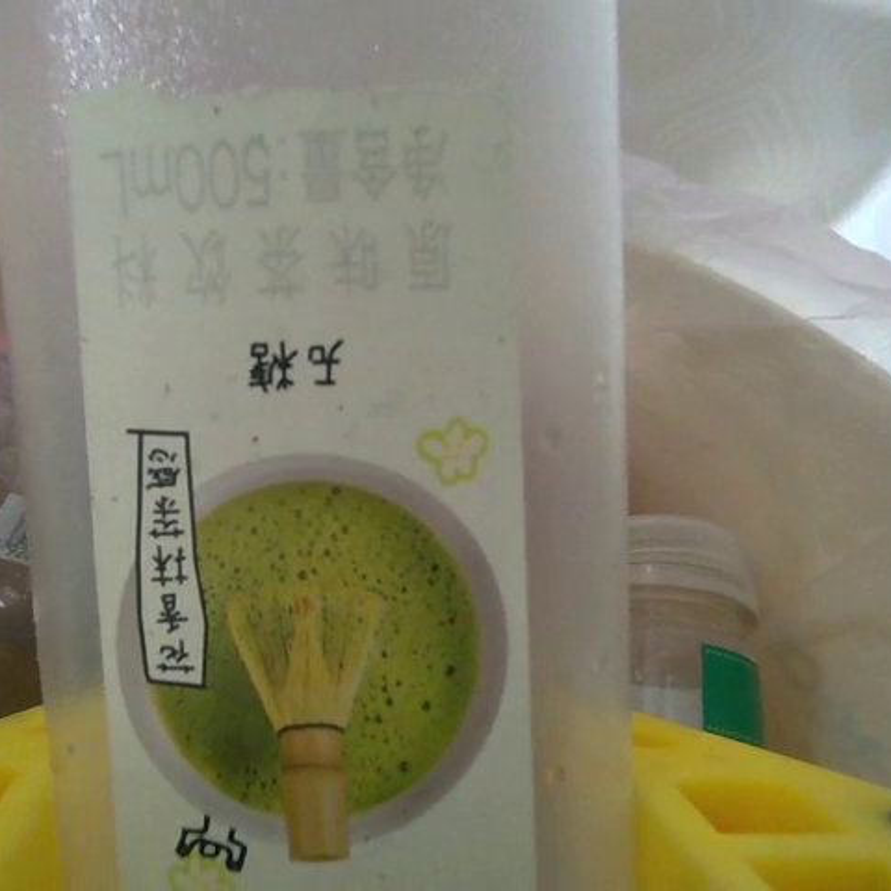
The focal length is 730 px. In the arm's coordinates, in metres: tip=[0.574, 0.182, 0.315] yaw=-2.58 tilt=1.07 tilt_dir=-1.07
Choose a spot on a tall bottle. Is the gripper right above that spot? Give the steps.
Tall bottle: pixel (309, 236)
Spot straight below the gripper: (357, 733)
Offset right in the picture ≈ -0.010 m
Offset up in the picture ≈ 0.019 m
Picture right, in the arm's axes = (cos(yaw), sin(yaw)) = (cos(-2.58), sin(-2.58)) = (-0.846, -0.533)
Picture up, in the arm's axes = (-sin(yaw), cos(yaw)) = (0.533, -0.846)
Move = offset right * picture right + offset up * picture up = -0.010 * (-0.846, -0.533) + 0.019 * (0.533, -0.846) = (0.019, -0.011) m
New position = tip + move = (0.574, 0.182) + (0.019, -0.011) = (0.593, 0.171) m
Distance to move = sqrt(0.019^2 + (-0.011)^2) = 0.022 m
Lined up (within 0.02 m)? 0.022 >= 0.02, so no
